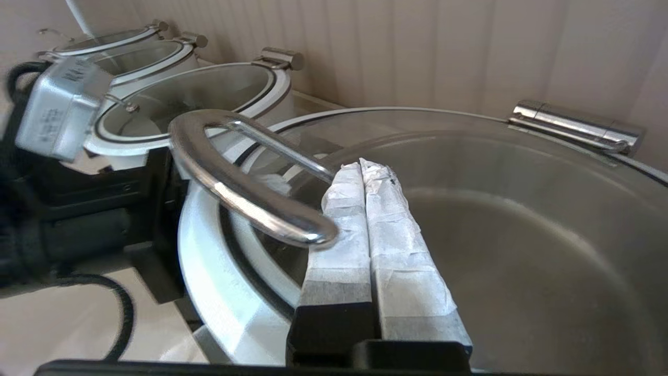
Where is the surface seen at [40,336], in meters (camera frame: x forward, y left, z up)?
(0.362, 0.325, -0.161)

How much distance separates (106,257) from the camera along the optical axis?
0.662 ft

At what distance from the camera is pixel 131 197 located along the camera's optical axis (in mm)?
201

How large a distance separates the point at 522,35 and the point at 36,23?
1542 millimetres

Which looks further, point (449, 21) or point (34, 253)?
point (449, 21)

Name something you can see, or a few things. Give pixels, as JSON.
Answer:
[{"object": "handle", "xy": [234, 188]}]

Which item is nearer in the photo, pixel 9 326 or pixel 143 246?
pixel 143 246

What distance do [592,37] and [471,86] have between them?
0.451 feet

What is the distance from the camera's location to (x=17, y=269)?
188 mm

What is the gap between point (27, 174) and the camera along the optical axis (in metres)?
0.181

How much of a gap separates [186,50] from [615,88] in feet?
3.025

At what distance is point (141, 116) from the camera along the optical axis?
22.41 inches

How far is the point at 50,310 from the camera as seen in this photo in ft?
1.278

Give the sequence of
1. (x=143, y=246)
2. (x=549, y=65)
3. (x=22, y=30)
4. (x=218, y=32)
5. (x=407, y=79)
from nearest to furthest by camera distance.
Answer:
1. (x=143, y=246)
2. (x=549, y=65)
3. (x=407, y=79)
4. (x=218, y=32)
5. (x=22, y=30)

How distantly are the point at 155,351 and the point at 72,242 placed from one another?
0.624ft

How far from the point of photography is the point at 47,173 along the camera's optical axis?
193 millimetres

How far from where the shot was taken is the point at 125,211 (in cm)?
20.0

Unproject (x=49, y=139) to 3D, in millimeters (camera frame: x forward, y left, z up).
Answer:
(161, 140, 25)
